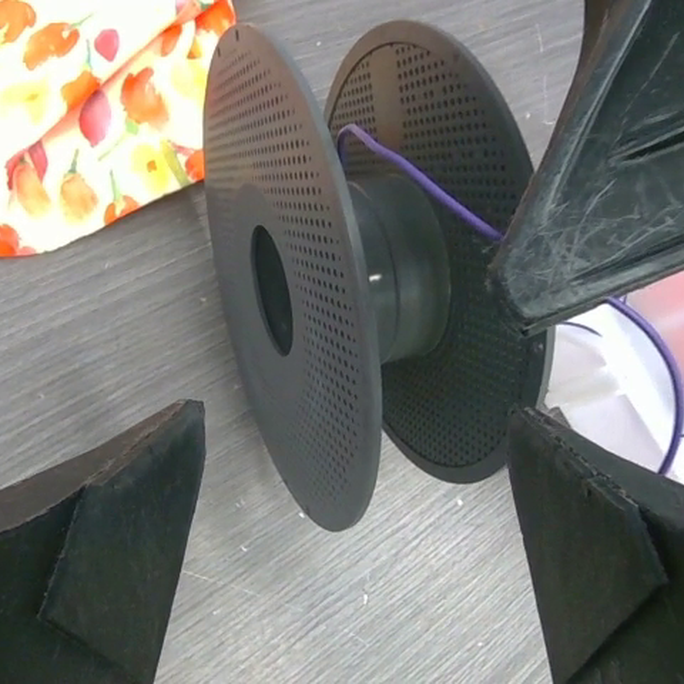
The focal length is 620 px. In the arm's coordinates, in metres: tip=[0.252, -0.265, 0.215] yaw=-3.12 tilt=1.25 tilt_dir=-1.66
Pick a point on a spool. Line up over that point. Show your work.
Spool: pixel (337, 220)
Going straight down, the gripper lands at: (239, 504)
Gap right in the image ≈ -0.005 m, ignoring height (the point only appears right of the landing spot because of the viewpoint)
Gap up in the image ≈ 0.055 m
Image right, in the arm's axes = (cos(yaw), sin(yaw)) = (cos(-3.12), sin(-3.12)) = (-1.000, -0.022)
Image up, in the arm's axes = (-sin(yaw), cos(yaw)) = (0.022, -1.000)
Move = gap right * image right + gap up * image up = -0.005 * (-1.000, -0.022) + 0.055 * (0.022, -1.000) = (0.006, -0.055) m
Target = tip + move = (0.252, -0.265) + (0.006, -0.055) = (0.258, -0.320) m
Distance to move = sqrt(0.006^2 + (-0.055)^2) = 0.055 m
Lined up before the move (within 0.02 m)? 0.055 >= 0.02, so no
